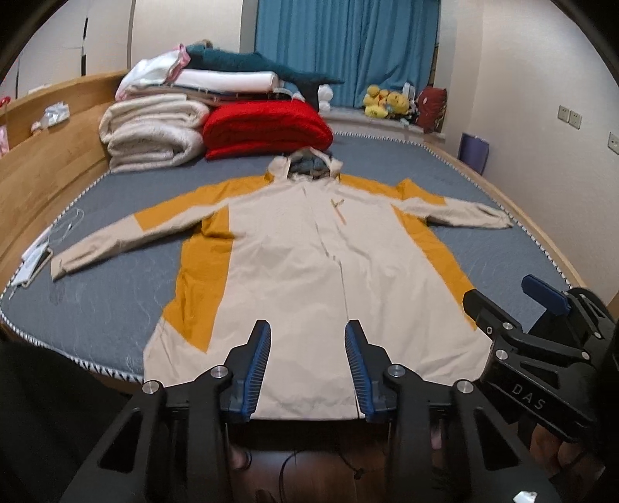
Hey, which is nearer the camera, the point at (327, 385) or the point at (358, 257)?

The point at (327, 385).

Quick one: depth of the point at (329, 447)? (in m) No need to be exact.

0.48m.

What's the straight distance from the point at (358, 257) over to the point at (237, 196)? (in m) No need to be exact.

0.40m.

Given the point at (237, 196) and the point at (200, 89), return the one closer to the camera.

The point at (237, 196).

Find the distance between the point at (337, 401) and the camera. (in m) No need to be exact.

0.28m.

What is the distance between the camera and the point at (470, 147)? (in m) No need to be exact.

1.19m.

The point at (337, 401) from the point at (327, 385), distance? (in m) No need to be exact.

0.03m.

